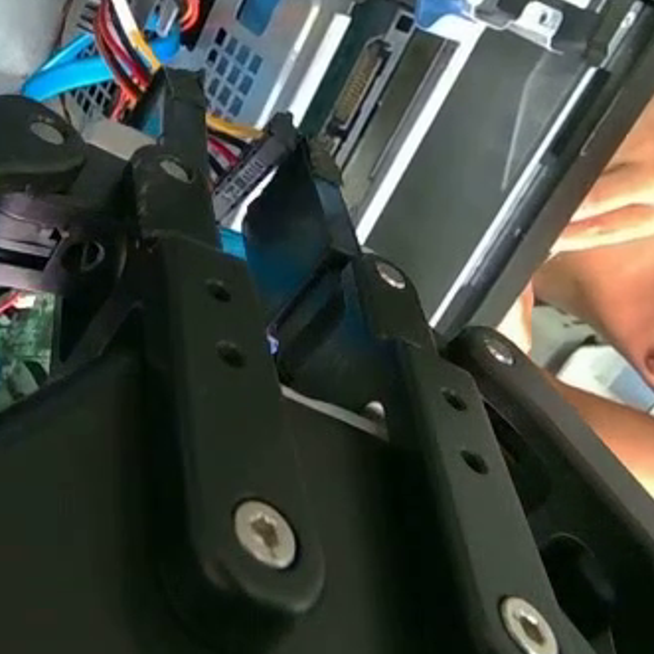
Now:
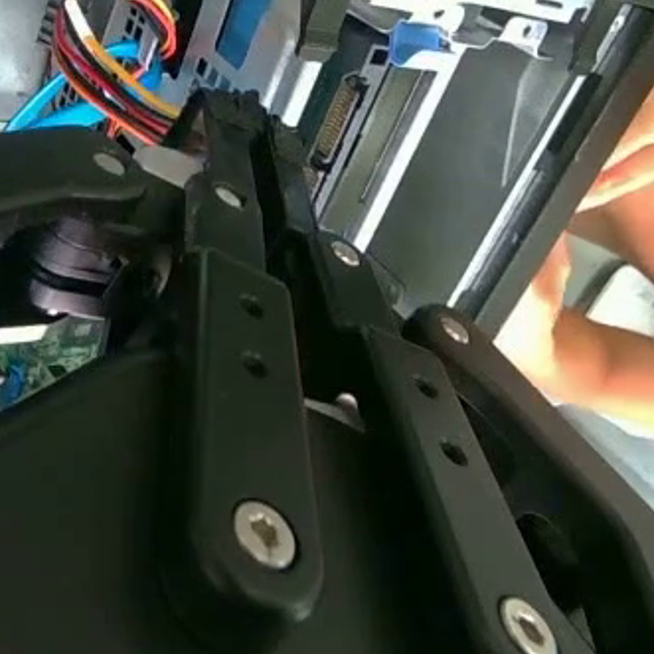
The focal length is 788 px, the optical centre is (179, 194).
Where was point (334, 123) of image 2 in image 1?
[354, 89]
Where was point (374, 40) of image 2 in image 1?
[400, 7]
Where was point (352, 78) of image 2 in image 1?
[376, 43]
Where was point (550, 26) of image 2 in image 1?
[565, 15]
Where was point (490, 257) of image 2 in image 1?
[491, 252]
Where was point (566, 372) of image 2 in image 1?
hidden
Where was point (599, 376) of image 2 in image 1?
hidden
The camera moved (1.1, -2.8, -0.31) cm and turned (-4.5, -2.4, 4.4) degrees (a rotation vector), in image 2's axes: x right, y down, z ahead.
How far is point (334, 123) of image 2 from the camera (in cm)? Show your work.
Match in image 1: (354, 89)
Lens distortion: small
Without the rotation = (354, 89) rotated by (4.5, 2.4, -4.4) degrees = (381, 9)
Disparity in y = 9 - 123 = -114 px
Pixels from centre = 9 - 194 = -185 px
Depth = (focal length * move down - pixels from centre * move ahead) / disparity = (788 * (-2.8) - (-185) * (-0.31)) / (-114) = (-2206.4 - 57.35) / (-114) = -2263.75 / (-114) = 19.9 cm
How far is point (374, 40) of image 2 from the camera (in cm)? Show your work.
Match in image 1: (400, 7)
Lens distortion: small
Without the rotation = (400, 7) rotated by (4.5, 2.4, -4.4) degrees = (424, -81)
Disparity in y = -81 - 40 = -121 px
Pixels from centre = -81 - 194 = -275 px
Depth = (focal length * move down - pixels from centre * move ahead) / disparity = (788 * (-2.8) - (-275) * (-0.31)) / (-121) = (-2206.4 - 85.25) / (-121) = -2291.65 / (-121) = 18.9 cm
